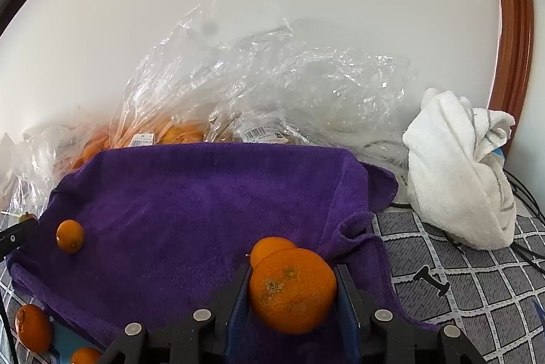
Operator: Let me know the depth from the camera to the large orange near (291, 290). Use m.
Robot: approximately 0.09 m
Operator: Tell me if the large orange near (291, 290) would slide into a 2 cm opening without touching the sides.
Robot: no
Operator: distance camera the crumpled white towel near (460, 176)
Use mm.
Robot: approximately 161 mm
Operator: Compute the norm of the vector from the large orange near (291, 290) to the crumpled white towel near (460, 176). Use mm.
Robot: approximately 169 mm
